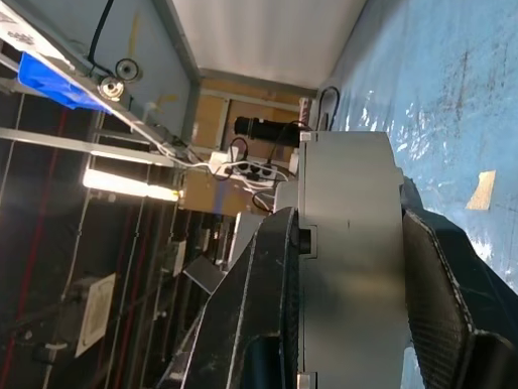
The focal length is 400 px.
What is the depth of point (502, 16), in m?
0.250
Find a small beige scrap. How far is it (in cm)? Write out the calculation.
Position in the image: (481, 190)
Opposite edges: (476, 210), (489, 171)
Size in pixels = sqrt((489 - 476)**2 + (210 - 171)**2) = 41 px
True size ~ 2.5 cm
Depth = focal length * true size / size in pixels = 400 * 2.5 / 41 = 24.4 cm
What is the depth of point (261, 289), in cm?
6.8
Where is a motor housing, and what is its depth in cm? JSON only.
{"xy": [349, 266], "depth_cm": 9.0}
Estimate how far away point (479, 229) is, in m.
0.234
